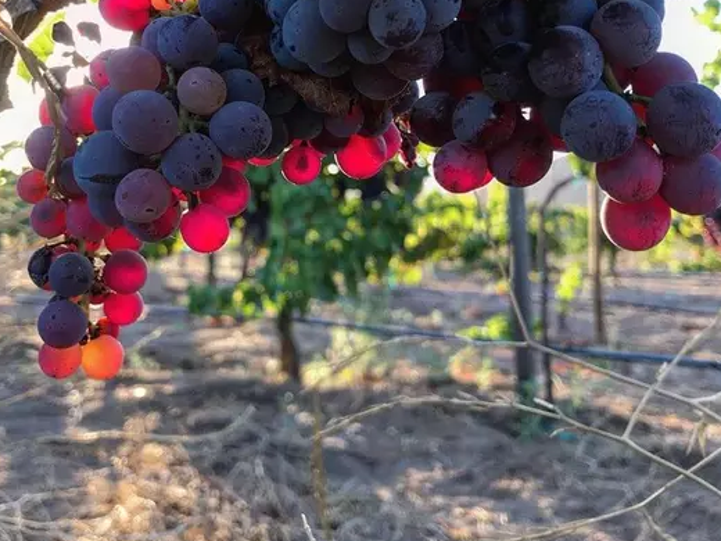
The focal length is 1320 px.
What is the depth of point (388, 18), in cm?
30.0
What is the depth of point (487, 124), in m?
0.328
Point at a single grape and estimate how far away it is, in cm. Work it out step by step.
Position in the image: (566, 61)
Endpoints: (530, 76), (599, 49)
Apparent size = sqrt((599 - 530)^2 + (76 - 49)^2) = 74 px
True size: about 1.7 cm
Depth = focal length * true size / apparent size = 1320 * 1.7 / 74 = 30.3 cm
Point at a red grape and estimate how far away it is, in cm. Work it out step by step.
Position in the image: (635, 222)
Endpoints: (602, 224), (670, 222)
Apparent size = sqrt((670 - 602)^2 + (224 - 222)^2) = 68 px
True size: about 1.7 cm
Depth = focal length * true size / apparent size = 1320 * 1.7 / 68 = 33.0 cm
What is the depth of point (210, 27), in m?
0.331
